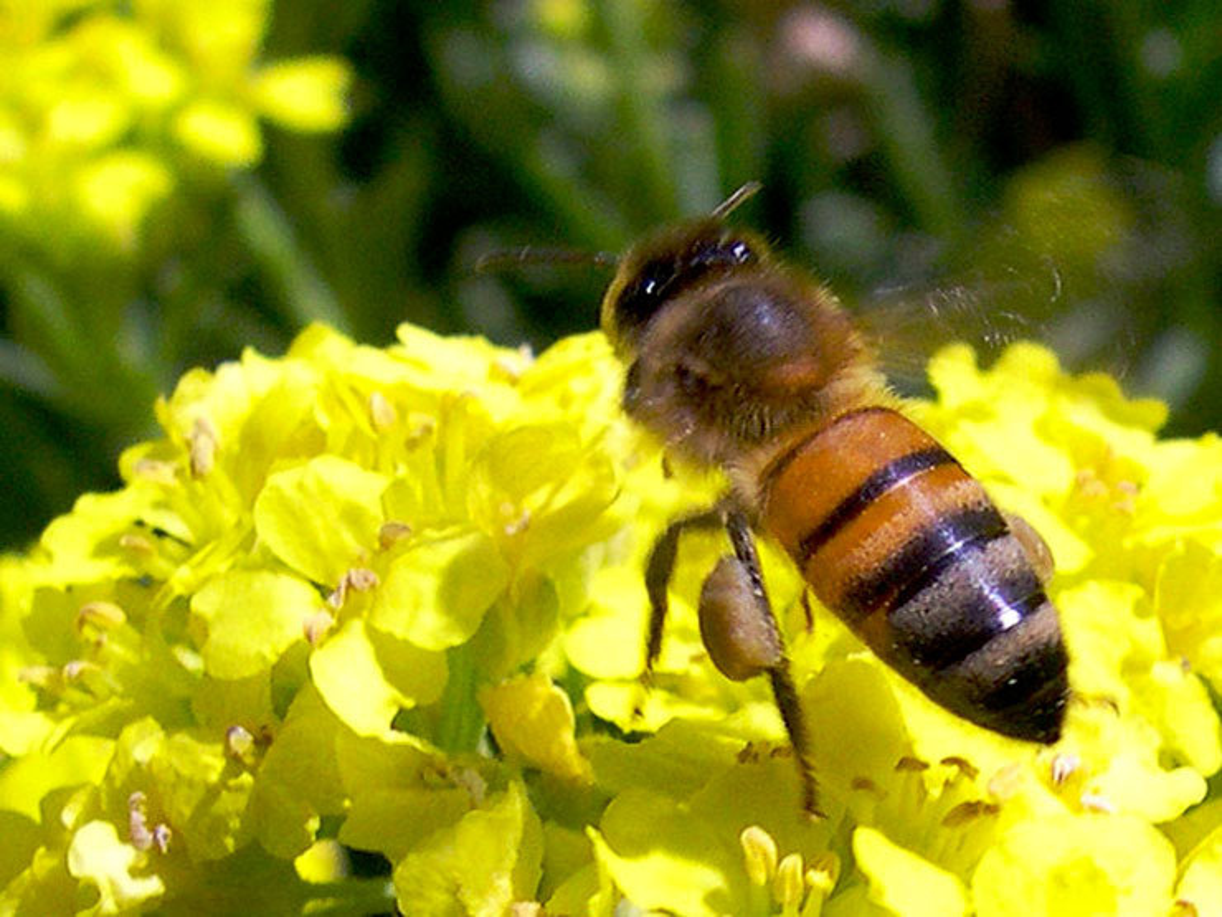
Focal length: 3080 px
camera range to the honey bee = 59 millimetres
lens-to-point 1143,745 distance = 62 millimetres
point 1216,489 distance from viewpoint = 68 millimetres
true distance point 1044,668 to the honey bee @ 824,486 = 6 millimetres
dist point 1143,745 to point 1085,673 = 2 millimetres
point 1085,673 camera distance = 63 millimetres
